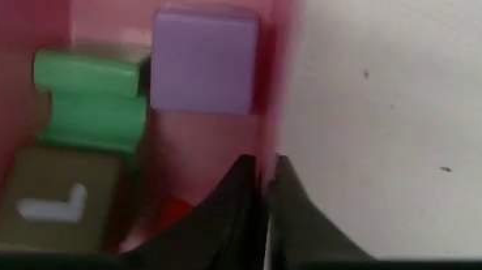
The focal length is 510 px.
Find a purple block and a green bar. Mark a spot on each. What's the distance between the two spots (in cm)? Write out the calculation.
Purple block: at (203, 45), depth ≈ 13.9 cm
Green bar: at (58, 71), depth ≈ 15.1 cm
Gap in the image plane ≈ 4.6 cm
Depth gap = 15.1 − 13.9 = 1.2 cm
Straight-line distance = √(gap in the image plane² + depth gap²) = √(4.6² + 1.2²) = 4.8 cm
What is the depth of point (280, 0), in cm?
17.6
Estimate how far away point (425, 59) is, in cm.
18.9
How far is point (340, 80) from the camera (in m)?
0.188
